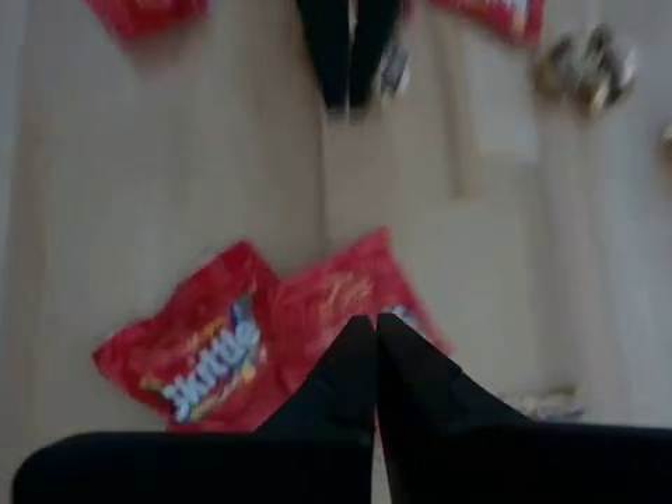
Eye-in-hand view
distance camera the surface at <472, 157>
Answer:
25.8 centimeters
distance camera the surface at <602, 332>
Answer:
25.7 centimeters
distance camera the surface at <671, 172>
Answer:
30.1 centimeters
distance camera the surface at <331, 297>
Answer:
20.5 centimeters
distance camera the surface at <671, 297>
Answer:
27.8 centimeters
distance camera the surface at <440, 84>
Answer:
26.2 centimeters
